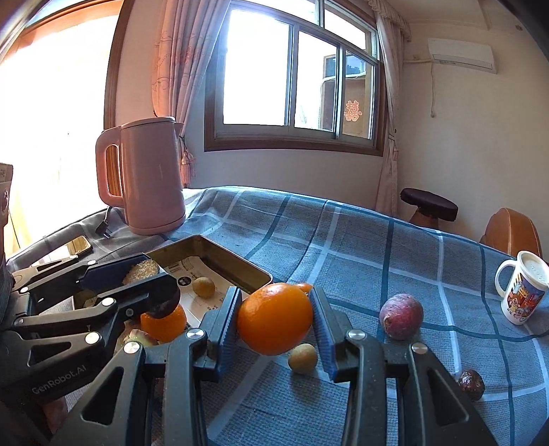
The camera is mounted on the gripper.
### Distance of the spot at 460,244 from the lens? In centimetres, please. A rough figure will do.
29 centimetres

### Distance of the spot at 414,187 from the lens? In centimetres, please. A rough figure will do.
210 centimetres

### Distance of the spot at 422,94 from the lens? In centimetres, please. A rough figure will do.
170 centimetres

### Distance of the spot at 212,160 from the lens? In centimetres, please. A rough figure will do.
117 centimetres

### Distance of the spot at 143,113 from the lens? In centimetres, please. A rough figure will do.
86 centimetres

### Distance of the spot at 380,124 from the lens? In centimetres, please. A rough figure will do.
194 centimetres

